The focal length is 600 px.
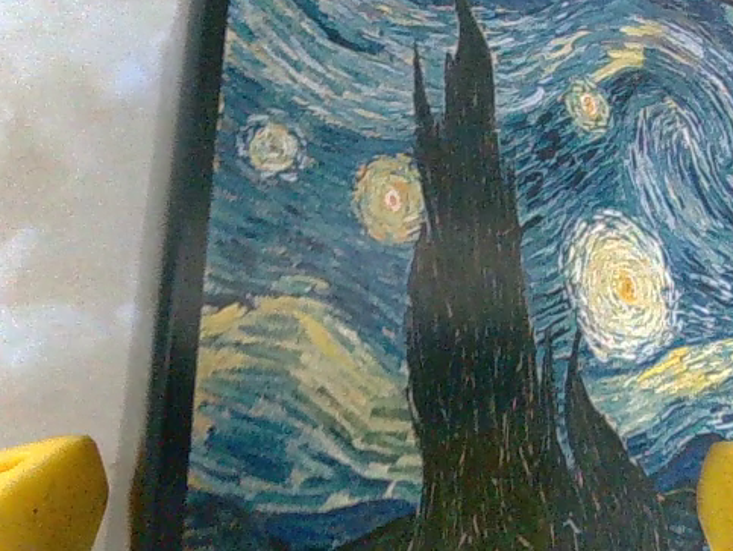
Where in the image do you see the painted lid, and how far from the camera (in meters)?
[528, 232], 0.111 meters

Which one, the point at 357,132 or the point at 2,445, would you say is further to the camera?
the point at 2,445

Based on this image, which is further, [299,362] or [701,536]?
[701,536]

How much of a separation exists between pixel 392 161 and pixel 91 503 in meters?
0.072

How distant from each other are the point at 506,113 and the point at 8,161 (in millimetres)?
125

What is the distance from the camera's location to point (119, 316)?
6.25 inches

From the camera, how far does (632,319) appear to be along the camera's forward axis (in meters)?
0.118

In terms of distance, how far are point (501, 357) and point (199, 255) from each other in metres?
0.053

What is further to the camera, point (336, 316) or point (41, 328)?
point (41, 328)

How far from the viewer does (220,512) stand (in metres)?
0.080

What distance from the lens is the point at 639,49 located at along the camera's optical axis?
136mm

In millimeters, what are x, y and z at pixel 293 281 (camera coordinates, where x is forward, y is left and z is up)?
(90, 11, -1)

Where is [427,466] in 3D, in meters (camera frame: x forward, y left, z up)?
(0.093, -0.010, -0.030)

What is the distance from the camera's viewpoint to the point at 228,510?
8.0 centimetres

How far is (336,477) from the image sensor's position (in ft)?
0.286

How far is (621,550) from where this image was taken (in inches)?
4.18

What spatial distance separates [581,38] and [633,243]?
0.047 meters

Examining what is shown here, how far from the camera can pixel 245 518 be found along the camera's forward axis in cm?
8.1
